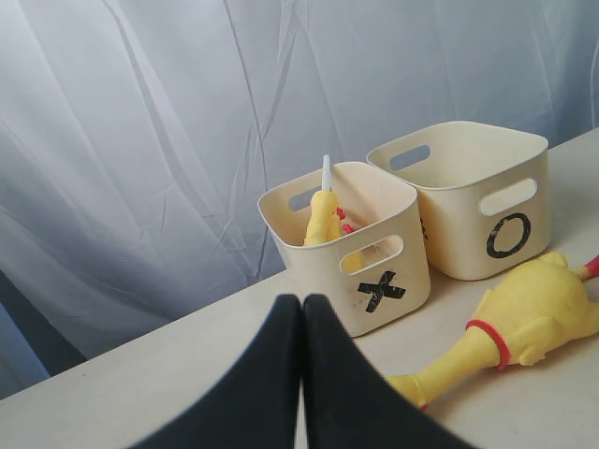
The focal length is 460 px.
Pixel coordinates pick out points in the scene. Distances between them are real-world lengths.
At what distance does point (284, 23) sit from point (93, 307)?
0.674m

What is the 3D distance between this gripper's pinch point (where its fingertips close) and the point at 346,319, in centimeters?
45.2

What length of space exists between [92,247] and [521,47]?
0.923 meters

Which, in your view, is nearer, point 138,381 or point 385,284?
point 385,284

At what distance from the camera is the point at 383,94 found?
2.908ft

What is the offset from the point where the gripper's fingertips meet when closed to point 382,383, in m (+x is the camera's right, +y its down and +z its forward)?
(0.012, -0.002, -0.042)

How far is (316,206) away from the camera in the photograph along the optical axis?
0.659m

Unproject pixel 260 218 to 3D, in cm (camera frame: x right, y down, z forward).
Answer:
(-7.4, 2.9, 89.7)

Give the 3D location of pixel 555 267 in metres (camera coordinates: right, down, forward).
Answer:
(0.257, 0.064, 0.465)

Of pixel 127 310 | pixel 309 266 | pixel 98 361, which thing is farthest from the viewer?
pixel 127 310

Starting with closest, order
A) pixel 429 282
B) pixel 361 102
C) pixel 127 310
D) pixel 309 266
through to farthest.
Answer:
pixel 309 266, pixel 429 282, pixel 361 102, pixel 127 310

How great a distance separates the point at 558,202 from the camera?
2.341 ft

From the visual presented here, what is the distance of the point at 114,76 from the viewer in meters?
0.745

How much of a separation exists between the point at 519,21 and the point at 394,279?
2.161ft

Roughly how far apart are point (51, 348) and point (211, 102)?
63.2cm

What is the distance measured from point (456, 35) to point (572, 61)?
284 millimetres

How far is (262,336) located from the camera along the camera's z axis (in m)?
0.092

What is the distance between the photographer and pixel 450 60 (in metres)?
0.903

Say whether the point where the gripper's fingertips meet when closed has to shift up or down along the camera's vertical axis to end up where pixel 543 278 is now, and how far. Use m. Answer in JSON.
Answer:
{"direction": "down", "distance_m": 0.042}

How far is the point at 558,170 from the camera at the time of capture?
2.644ft

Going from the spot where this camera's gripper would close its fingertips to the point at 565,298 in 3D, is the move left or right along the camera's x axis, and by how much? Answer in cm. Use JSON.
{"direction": "right", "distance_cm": 25.4}

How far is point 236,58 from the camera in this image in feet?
2.572

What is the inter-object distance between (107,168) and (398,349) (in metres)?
0.565

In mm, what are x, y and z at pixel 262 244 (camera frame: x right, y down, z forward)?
(-72, 82, 917)

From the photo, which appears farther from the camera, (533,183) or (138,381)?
(138,381)

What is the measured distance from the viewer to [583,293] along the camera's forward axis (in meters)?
0.458

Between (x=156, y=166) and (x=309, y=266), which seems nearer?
(x=309, y=266)
